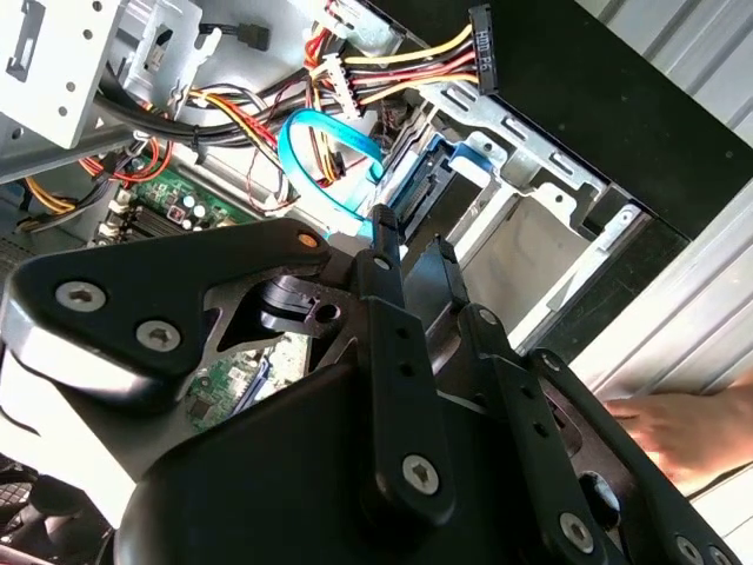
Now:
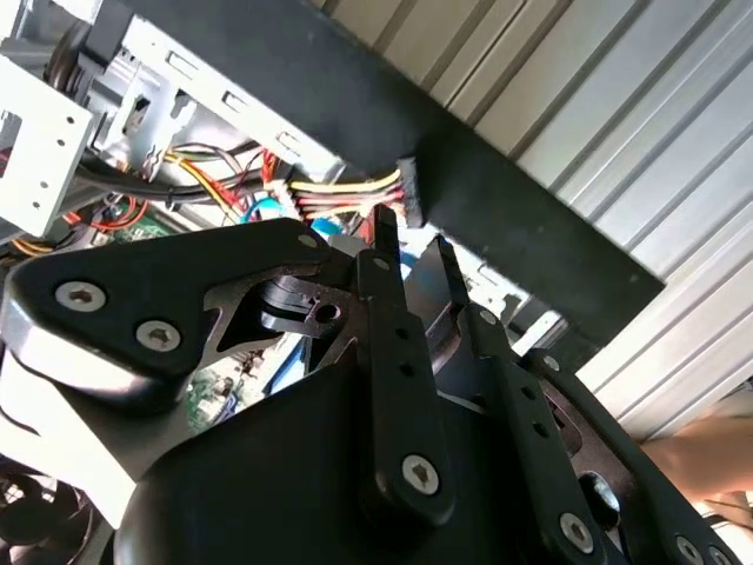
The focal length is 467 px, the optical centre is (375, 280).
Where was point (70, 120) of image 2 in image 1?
[97, 6]
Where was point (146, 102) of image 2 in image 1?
[167, 36]
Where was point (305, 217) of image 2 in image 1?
[358, 102]
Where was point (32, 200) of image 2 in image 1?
[58, 105]
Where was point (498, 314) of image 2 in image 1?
[569, 216]
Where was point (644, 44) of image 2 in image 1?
out of view
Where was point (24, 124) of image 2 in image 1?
[47, 14]
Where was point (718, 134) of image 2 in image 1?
out of view
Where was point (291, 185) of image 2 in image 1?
[344, 60]
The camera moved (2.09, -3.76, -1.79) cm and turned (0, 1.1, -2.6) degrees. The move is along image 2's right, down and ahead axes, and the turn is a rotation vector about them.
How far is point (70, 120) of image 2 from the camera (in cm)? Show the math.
Same point in image 1: (97, 6)
Lens distortion: small
With the camera's turn undone = (97, 6) rotated by (0, -1.1, 2.6) degrees = (98, -10)
Shift in y = -10 − 120 = -130 px
Pixels from centre = -10 − 280 = -290 px
Depth = (focal length × move down − pixels from centre × move ahead) / shift = (467 × (-3.76) − (-290) × (-1.79)) / (-130) = (-1755.92 − 519.1) / (-130) = -2275.02 / (-130) = 17.5 cm
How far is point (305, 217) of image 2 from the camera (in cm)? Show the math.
Same point in image 1: (358, 102)
Lens distortion: small
With the camera's turn undone = (358, 102) rotated by (0, -1.1, 2.6) degrees = (357, 101)
Shift in y = 101 − 217 = -116 px
Pixels from centre = 101 − 280 = -179 px
Depth = (focal length × move down − pixels from centre × move ahead) / shift = (467 × (-3.76) − (-179) × (-1.79)) / (-116) = (-1755.92 − 320.41) / (-116) = -2076.33 / (-116) = 17.9 cm
